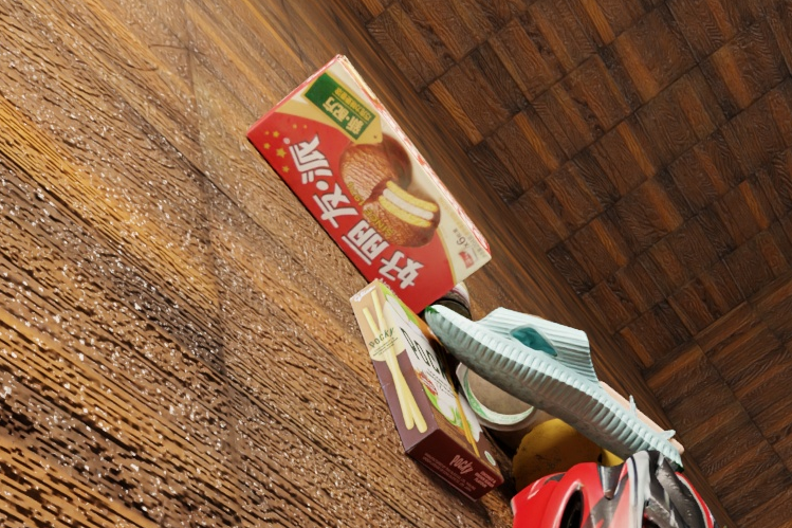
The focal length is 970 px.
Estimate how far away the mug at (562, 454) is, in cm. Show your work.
Edges: (515, 488), (623, 460)
Real size ~ 11.1 cm
Size in pixels = sqrt((623 - 515)**2 + (488 - 460)**2) = 112 px
Distance from the camera = focal length * real size / size in pixels = 970 * 11.1 / 112 = 96.1 cm
